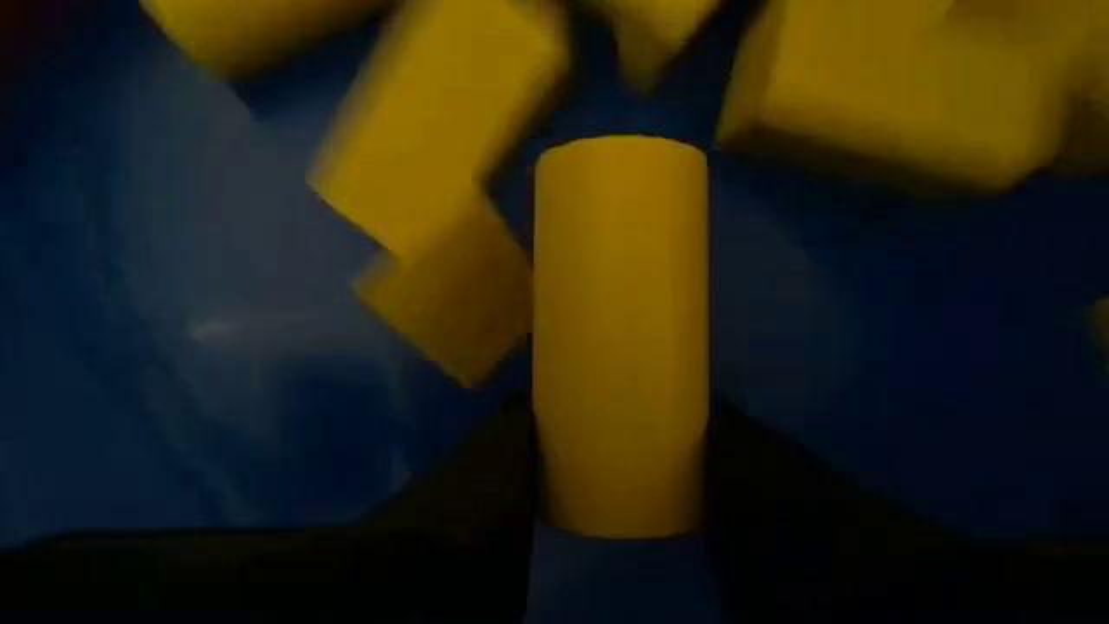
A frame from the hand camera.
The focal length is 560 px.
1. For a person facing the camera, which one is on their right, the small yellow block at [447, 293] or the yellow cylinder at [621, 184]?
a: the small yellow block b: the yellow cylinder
a
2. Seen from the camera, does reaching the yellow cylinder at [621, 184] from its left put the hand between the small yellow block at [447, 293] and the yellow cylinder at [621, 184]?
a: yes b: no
a
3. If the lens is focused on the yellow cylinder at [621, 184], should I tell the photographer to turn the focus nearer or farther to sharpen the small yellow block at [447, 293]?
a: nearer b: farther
b
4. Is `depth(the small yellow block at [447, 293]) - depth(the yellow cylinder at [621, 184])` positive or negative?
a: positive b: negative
a
